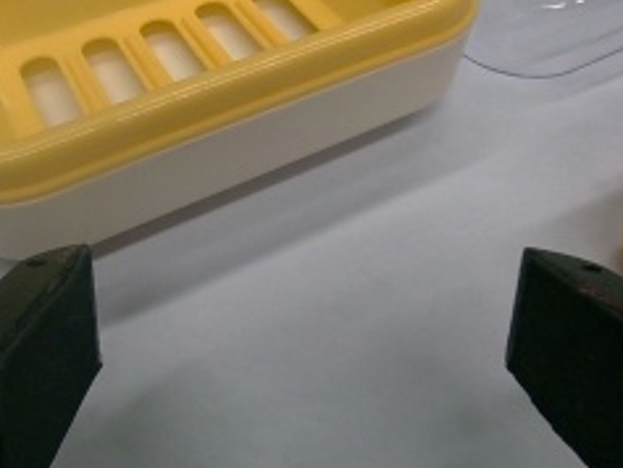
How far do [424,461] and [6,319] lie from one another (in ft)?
0.248

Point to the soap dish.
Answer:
(177, 77)

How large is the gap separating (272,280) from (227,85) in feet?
0.139

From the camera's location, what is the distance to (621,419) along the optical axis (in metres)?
0.075

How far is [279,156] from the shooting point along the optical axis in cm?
12.8

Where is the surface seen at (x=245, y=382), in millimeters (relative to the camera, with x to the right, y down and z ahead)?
(-13, 29, 110)

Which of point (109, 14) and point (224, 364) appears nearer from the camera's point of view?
point (224, 364)

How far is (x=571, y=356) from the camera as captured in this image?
8.3 cm

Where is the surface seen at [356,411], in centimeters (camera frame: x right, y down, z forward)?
(0.8, 3.4, 10.9)

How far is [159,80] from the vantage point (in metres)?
0.149

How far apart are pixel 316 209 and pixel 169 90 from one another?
0.047m

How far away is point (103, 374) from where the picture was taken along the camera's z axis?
4.29 inches

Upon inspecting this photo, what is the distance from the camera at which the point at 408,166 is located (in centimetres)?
14.6

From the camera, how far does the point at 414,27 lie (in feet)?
0.407

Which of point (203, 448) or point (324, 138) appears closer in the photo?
point (203, 448)

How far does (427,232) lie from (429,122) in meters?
0.036

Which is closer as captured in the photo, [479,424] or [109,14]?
[479,424]

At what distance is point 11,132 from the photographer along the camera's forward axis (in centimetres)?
13.3
